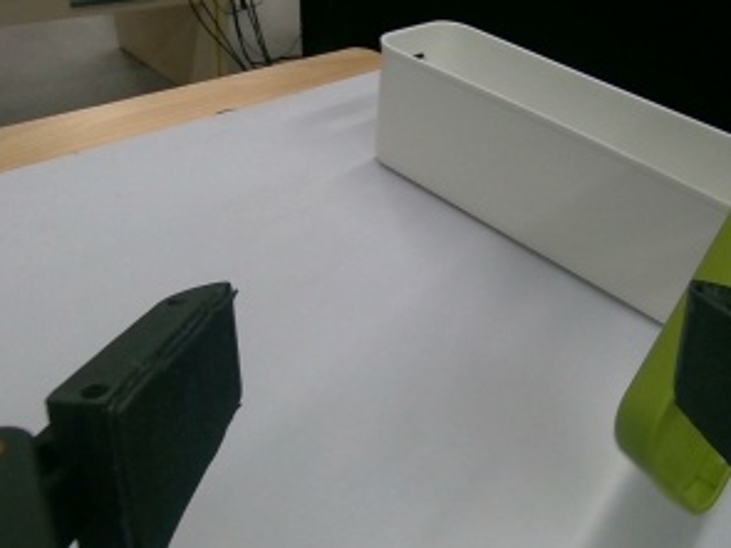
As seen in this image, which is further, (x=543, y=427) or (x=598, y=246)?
(x=598, y=246)

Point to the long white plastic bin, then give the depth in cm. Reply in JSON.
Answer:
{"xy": [546, 167], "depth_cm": 32.7}

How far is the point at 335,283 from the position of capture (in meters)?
0.324

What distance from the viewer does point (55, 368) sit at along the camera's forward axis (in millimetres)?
261

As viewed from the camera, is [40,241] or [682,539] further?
[40,241]

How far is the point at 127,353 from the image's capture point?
0.073 metres

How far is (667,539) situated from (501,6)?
3.389 feet

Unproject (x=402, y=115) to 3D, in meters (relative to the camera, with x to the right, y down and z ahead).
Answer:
(0.027, -0.113, 0.385)

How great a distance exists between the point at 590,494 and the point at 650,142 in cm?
24.4

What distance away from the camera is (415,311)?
315 millimetres

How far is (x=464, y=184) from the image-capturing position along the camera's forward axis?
377mm

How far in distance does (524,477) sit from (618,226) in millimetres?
161

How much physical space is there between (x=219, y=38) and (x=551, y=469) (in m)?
1.609

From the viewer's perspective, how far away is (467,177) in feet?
1.222

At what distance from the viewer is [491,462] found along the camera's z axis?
0.247m

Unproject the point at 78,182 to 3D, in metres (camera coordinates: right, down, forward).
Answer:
(-0.189, -0.061, 0.368)

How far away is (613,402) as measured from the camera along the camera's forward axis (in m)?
0.280

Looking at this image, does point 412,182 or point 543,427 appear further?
point 412,182
